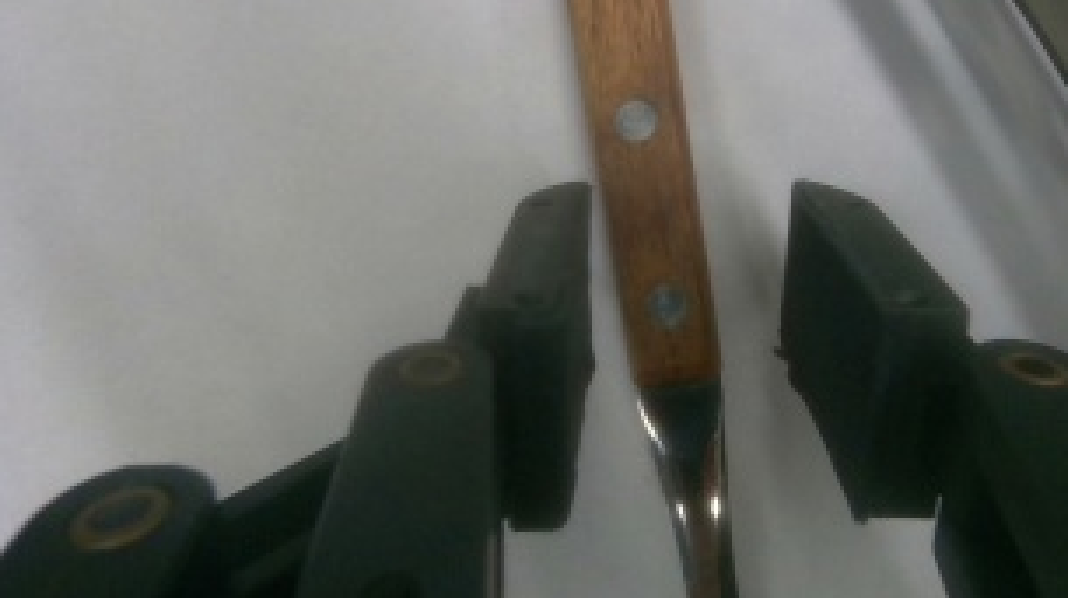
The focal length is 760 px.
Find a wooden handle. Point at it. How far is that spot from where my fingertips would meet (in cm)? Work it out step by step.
Where the fingertips would meet: at (682, 236), depth ≈ 11.2 cm
Wooden handle: at (656, 218), depth ≈ 9.4 cm
Ahead = object depth − fingertip depth = 9.4 − 11.2 = -1.8 cm
Right of the fingertips ≈ -0.5 cm
Down from the fingertips ≈ -0.3 cm
Total distance = √(ahead² + right² + down²) = √((-1.8)² + (-0.5)² + (-0.3)²) = 1.9 cm
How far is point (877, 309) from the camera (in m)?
0.071
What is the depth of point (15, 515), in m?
0.122
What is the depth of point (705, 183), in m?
0.121
